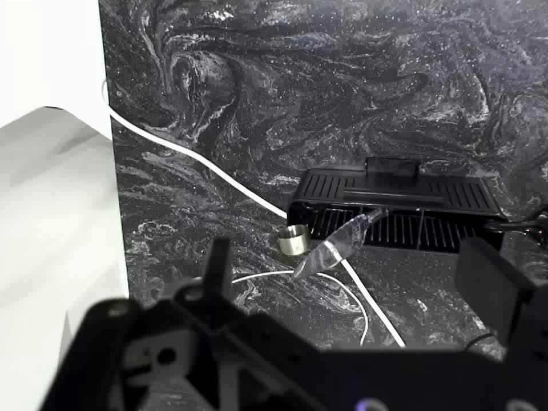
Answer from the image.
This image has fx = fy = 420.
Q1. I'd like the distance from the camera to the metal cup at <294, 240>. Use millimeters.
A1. Approx. 496 millimeters

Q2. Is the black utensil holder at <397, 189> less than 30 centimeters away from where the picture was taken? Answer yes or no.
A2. No

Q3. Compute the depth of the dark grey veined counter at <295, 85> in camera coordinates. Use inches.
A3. Approx. 23.0 inches

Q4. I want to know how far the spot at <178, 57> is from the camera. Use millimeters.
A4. Approx. 602 millimeters

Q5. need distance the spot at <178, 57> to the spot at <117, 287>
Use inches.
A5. Approx. 15.8 inches

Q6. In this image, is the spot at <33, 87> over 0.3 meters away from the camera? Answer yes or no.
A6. Yes

